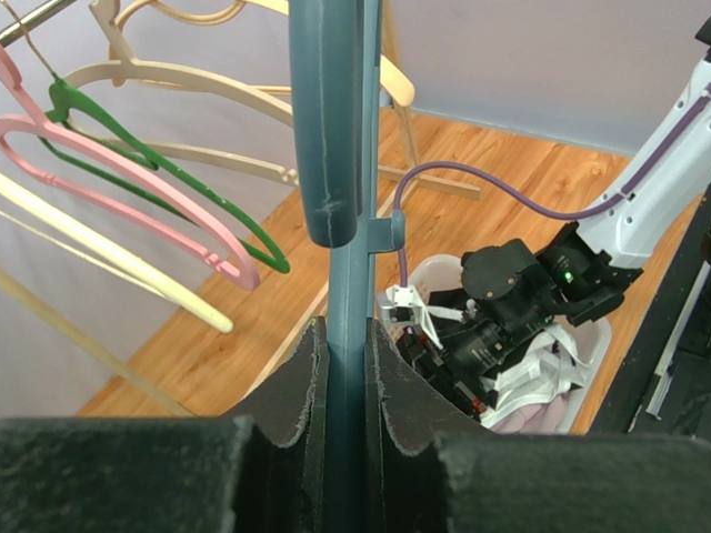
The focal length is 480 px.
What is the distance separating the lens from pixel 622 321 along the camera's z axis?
67.8 centimetres

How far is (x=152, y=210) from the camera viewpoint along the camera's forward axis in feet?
2.658

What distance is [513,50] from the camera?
0.910 metres

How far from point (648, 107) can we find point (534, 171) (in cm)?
20.8

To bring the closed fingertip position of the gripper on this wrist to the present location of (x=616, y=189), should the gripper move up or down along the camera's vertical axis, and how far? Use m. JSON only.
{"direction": "up", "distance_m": 0.090}

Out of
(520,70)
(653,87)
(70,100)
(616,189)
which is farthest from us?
(520,70)

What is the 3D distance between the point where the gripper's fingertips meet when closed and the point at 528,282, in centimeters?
35.4

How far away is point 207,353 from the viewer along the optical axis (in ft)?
2.729

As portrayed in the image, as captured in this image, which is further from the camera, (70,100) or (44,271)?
(44,271)

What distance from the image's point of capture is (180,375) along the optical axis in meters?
0.817

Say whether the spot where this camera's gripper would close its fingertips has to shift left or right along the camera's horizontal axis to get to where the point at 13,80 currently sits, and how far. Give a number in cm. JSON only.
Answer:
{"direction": "left", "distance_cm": 24.9}

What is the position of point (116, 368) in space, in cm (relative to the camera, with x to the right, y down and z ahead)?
(-25.4, 10.8, 50.4)

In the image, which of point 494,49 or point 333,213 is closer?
point 333,213

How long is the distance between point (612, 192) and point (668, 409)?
0.320 m

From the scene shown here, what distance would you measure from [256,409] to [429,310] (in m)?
0.472

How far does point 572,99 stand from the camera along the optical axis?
2.965 feet

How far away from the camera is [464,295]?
554mm

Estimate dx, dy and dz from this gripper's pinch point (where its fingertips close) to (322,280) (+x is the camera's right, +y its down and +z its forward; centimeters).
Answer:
(-5.7, 0.6, 72.0)

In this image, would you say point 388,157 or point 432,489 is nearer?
point 432,489

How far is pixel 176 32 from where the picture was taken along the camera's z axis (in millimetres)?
722

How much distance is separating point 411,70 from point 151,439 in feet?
3.863

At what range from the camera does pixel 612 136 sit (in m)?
0.901

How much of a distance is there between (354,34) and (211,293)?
88.7 centimetres

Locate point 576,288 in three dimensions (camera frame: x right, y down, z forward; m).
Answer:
(0.212, 0.021, 0.461)

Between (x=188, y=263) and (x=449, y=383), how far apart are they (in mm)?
591

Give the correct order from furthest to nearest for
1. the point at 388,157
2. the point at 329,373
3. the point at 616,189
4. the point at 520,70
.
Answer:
1. the point at 388,157
2. the point at 520,70
3. the point at 616,189
4. the point at 329,373

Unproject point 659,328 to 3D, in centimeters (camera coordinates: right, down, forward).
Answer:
(41.8, 8.5, 65.7)
